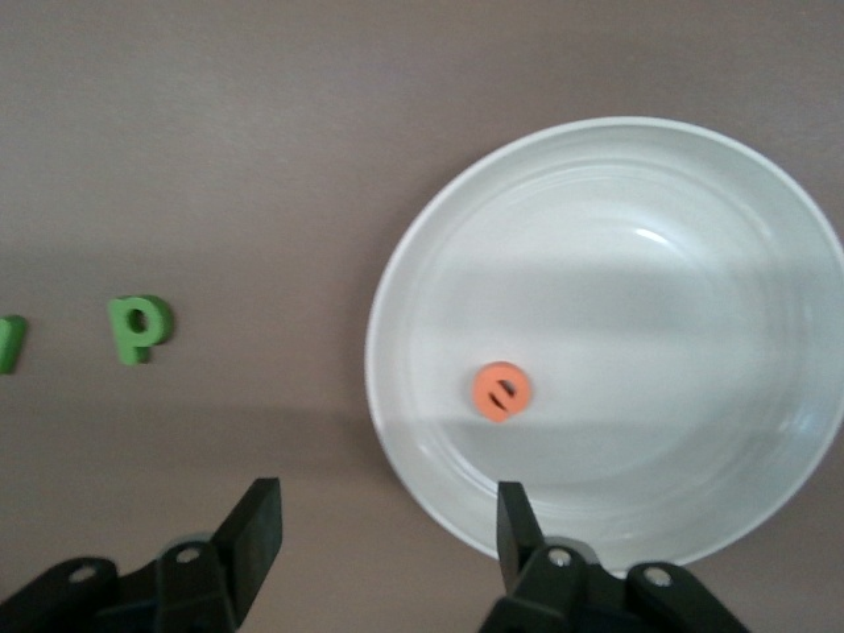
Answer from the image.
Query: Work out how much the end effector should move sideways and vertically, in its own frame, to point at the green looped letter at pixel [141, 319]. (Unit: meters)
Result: left 0.124 and up 0.050
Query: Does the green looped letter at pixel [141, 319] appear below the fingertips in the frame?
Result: no
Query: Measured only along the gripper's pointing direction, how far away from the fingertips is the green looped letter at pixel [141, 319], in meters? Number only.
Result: 0.086
